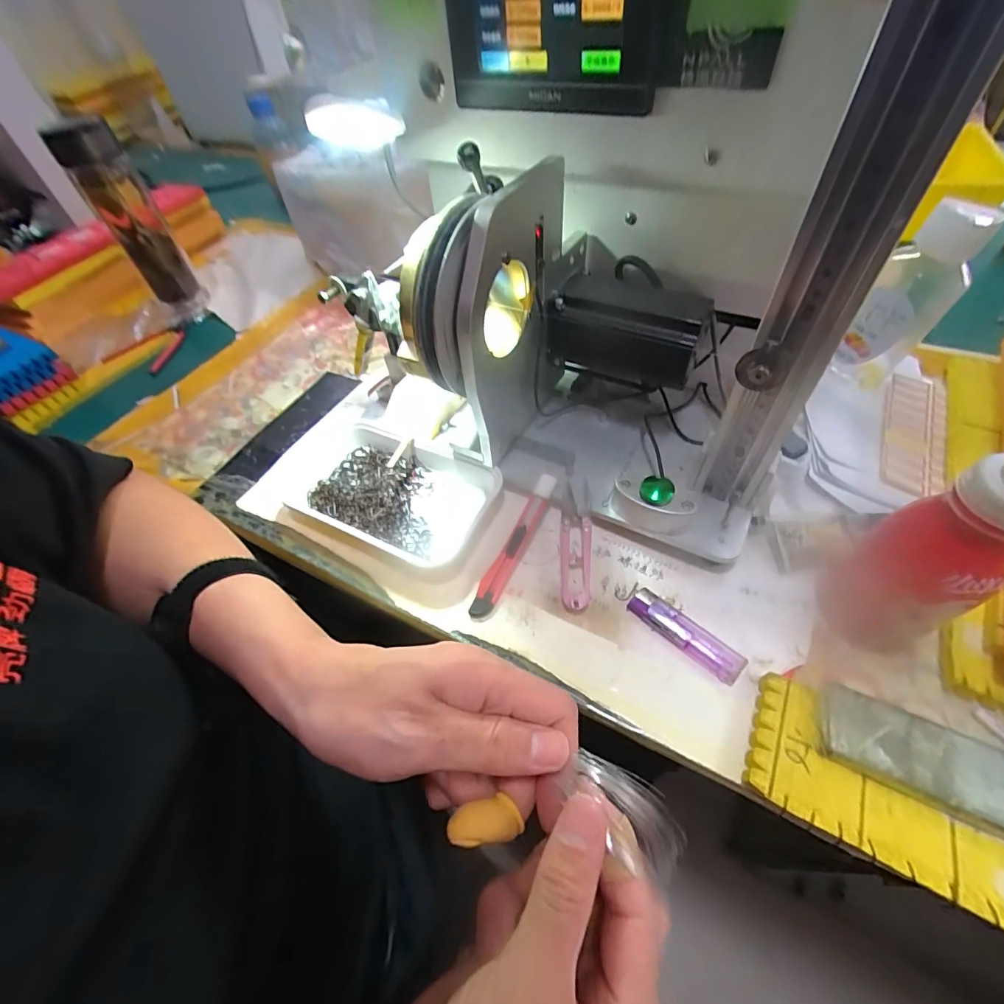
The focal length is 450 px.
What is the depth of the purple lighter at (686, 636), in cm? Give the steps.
Opposite edges: (631, 594), (740, 674)
True span ≈ 8.8 cm
Span in pixels = √((740 - 631)² + (674 - 594)²) = 135 px
Distance from the camera = focal length · true span / span in pixels = 450 · 8.8 / 135 = 29.3 cm
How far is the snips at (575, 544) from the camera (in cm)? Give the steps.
Opposite edges: (575, 475), (574, 614)
True span ≈ 10.5 cm
Span in pixels = √((575 - 574)² + (614 - 475)²) = 139 px
Distance from the camera = focal length · true span / span in pixels = 450 · 10.5 / 139 = 34.0 cm
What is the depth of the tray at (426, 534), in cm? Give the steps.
Opposite edges: (306, 472), (476, 543)
True span ≈ 15.9 cm
Span in pixels = √((476 - 306)² + (543 - 472)²) = 184 px
Distance from the camera = focal length · true span / span in pixels = 450 · 15.9 / 184 = 38.9 cm
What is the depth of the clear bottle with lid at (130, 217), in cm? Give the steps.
Opposite edges: (64, 118), (197, 316)
True span ≈ 37.4 cm
Span in pixels = √((197 - 64)² + (316 - 118)²) = 239 px
Distance from the camera = focal length · true span / span in pixels = 450 · 37.4 / 239 = 70.4 cm
